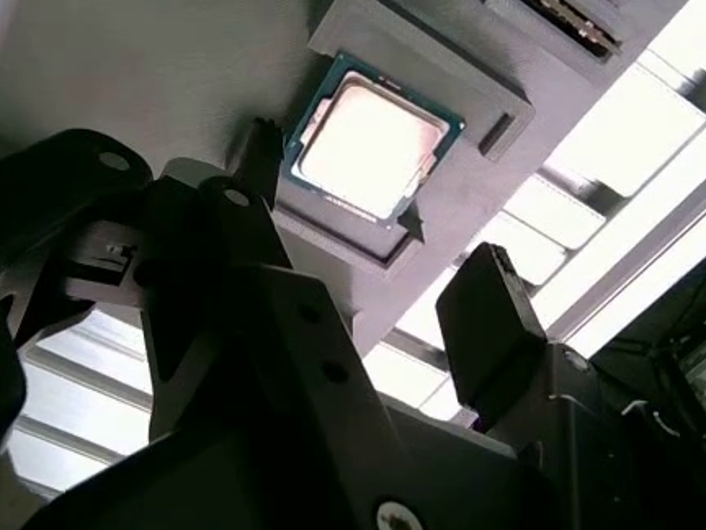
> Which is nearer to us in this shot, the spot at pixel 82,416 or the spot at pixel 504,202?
the spot at pixel 504,202
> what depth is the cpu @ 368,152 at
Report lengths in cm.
16.8 cm
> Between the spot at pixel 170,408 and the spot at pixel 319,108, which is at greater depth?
the spot at pixel 319,108
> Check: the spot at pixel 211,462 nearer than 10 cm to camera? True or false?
true
